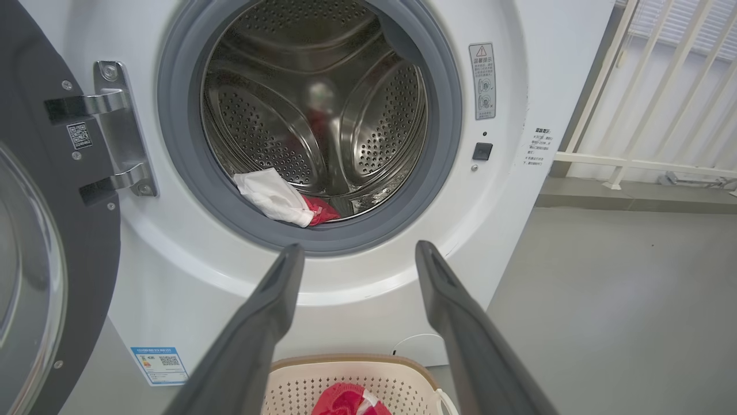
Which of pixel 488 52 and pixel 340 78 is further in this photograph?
pixel 340 78

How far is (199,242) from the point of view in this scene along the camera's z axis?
365 mm

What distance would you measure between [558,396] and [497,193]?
489mm

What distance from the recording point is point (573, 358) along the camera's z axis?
0.658 metres

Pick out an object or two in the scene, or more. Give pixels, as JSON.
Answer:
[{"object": "washing machine door", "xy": [34, 143]}]

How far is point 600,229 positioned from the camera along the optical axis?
4.040 ft

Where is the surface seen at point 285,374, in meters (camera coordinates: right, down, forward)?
(-0.130, 0.238, 0.436)

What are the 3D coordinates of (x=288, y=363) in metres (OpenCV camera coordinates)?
(-0.123, 0.218, 0.432)

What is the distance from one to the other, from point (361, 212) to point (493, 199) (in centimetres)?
19.3

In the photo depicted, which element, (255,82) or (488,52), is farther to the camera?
(255,82)

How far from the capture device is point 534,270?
0.940 meters

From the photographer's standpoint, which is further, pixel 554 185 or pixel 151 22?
pixel 554 185

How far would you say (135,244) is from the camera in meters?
0.333

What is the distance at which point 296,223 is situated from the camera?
426mm

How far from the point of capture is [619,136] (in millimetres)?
1359

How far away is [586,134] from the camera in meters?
1.371

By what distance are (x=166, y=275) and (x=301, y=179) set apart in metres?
0.383

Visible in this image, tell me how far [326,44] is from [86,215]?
48.8 centimetres
